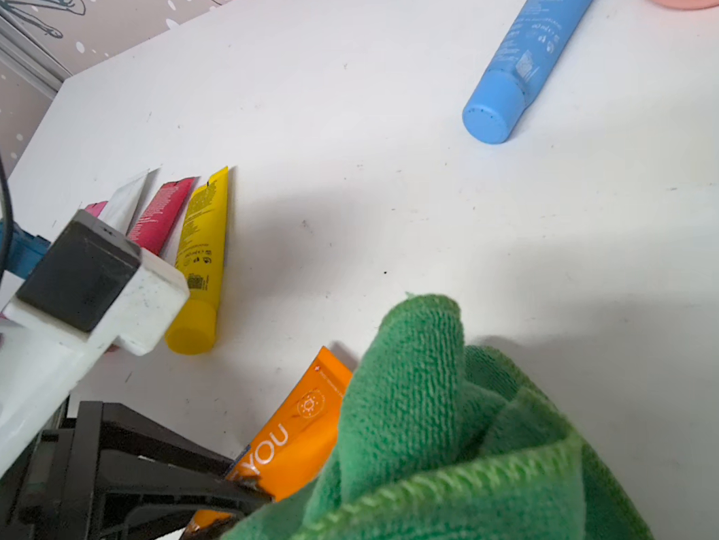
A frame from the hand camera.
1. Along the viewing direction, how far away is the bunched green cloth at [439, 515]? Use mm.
58mm
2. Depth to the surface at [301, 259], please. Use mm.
263mm
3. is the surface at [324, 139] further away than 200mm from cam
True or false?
true
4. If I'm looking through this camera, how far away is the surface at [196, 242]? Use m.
0.306m
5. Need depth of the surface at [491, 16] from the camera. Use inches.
10.1in
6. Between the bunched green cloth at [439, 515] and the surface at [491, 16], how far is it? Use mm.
265mm
